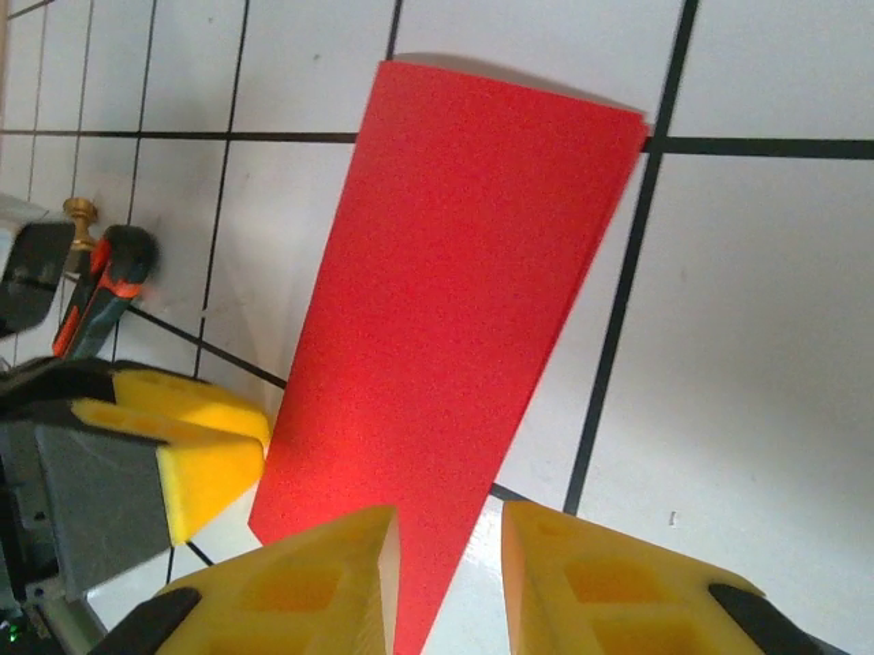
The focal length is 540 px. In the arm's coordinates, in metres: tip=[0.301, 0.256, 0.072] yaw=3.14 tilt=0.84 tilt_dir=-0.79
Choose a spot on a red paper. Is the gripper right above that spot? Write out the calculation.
Red paper: pixel (484, 190)
Spot straight below the gripper: (591, 480)
Gap right in the picture ≈ -0.027 m
Gap up in the picture ≈ 0.084 m
Picture right, in the arm's axes = (cos(yaw), sin(yaw)) = (cos(3.14), sin(3.14)) = (-1.000, 0.002)
Picture up, in the arm's axes = (-sin(yaw), cos(yaw)) = (-0.002, -1.000)
Move = gap right · picture right + gap up · picture up = -0.027 · (-1.000, 0.002) + 0.084 · (-0.002, -1.000) = (0.027, -0.084) m
Target = tip + move = (0.301, 0.256) + (0.027, -0.084) = (0.328, 0.172) m
Distance to move = √(0.027² + (-0.084)²) = 0.088 m
Lined up (within 0.02 m)? 0.088 ≥ 0.02, so no
